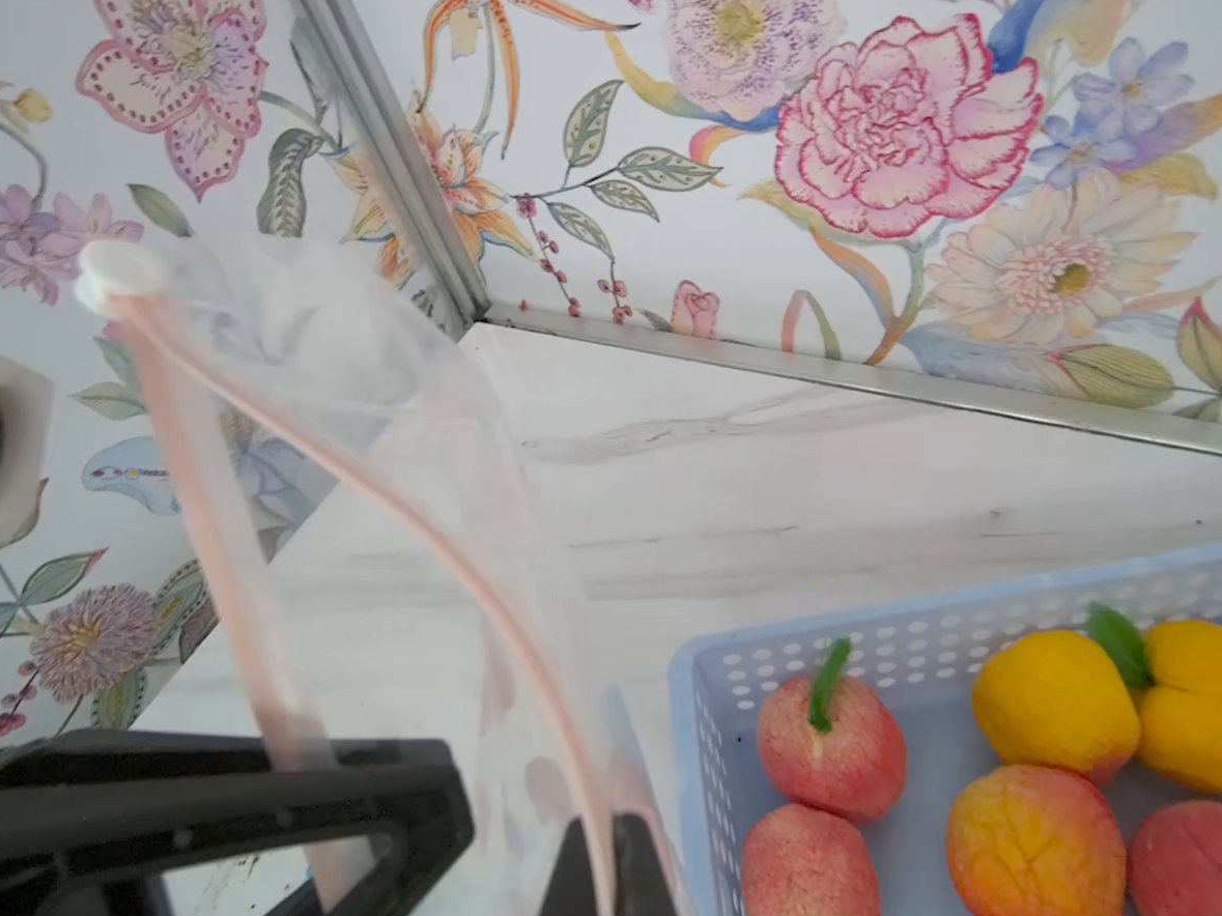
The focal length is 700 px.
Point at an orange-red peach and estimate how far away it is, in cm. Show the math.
Pixel: (807, 867)
Endpoints: (744, 909), (879, 895)
Apparent size = √((879 - 744)² + (909 - 895)²) = 136 px
Actual size ≈ 5.5 cm
Distance from the camera = focal length · actual size / apparent size = 700 · 5.5 / 136 = 28.3 cm
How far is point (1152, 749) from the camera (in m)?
0.30
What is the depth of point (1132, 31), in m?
0.34
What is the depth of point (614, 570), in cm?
49.1
